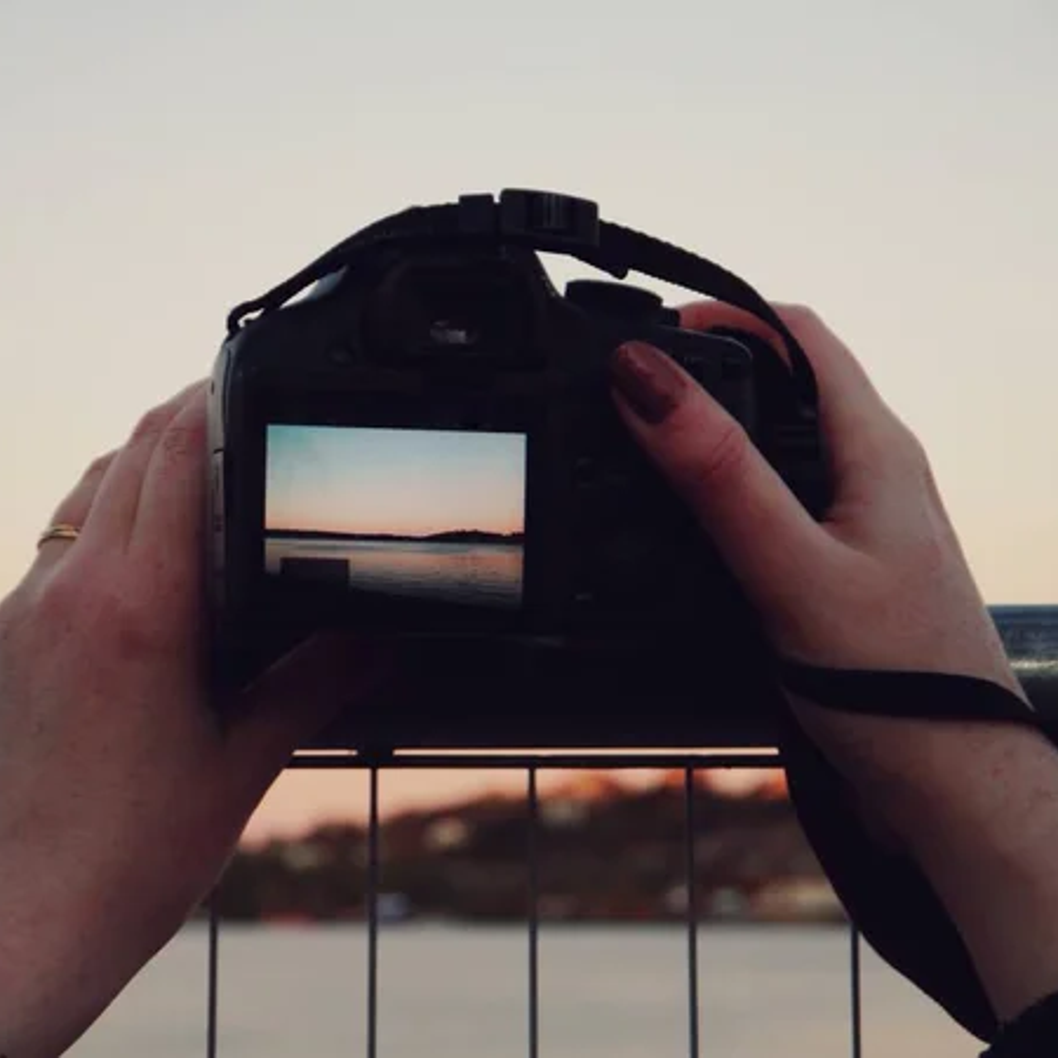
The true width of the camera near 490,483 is 12.9 centimeters.
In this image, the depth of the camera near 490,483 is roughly 62.2 centimeters.
